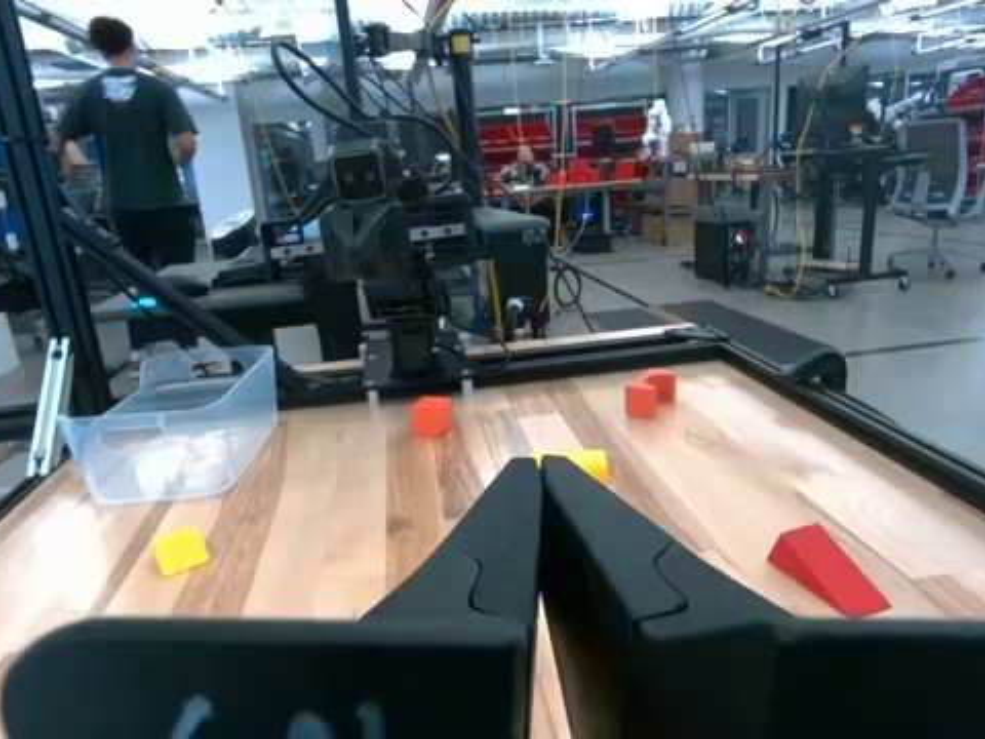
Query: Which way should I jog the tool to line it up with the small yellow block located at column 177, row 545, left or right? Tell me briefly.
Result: Pretty sure it's left.
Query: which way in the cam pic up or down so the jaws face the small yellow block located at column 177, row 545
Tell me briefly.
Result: Down, as the camera sees it.
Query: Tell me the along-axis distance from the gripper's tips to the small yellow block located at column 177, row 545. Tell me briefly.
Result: 0.298 m.
